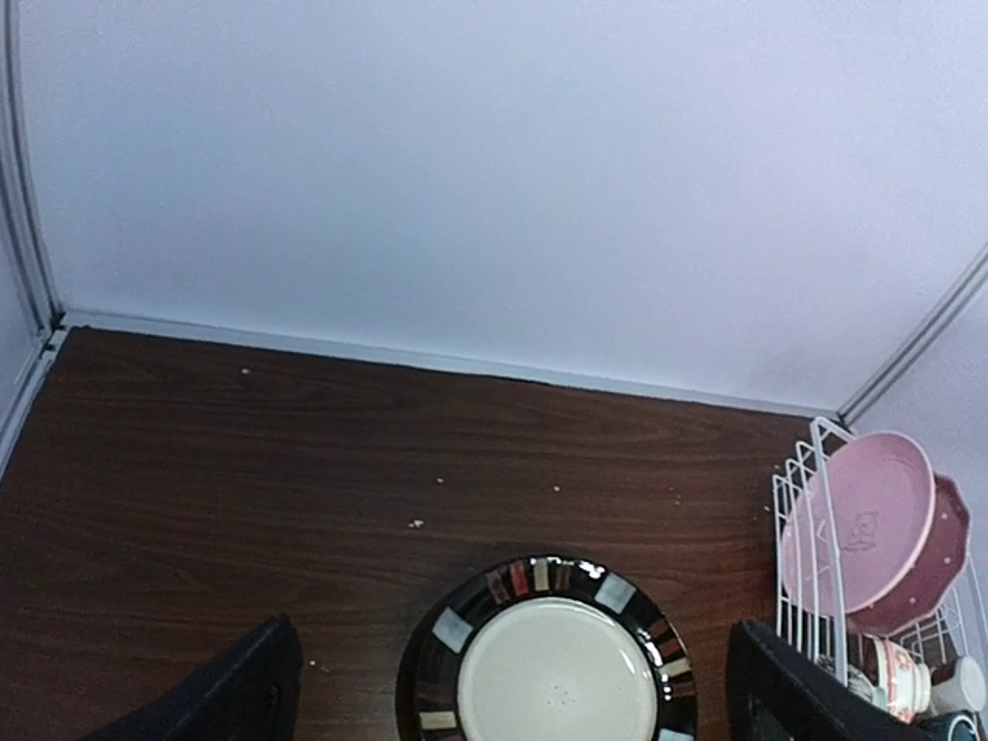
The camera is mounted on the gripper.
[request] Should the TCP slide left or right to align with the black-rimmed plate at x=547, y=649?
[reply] right
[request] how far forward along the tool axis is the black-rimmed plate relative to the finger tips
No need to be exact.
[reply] 18 cm
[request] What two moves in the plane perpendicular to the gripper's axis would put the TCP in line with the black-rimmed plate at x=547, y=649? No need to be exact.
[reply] 3 cm to the right, 24 cm down
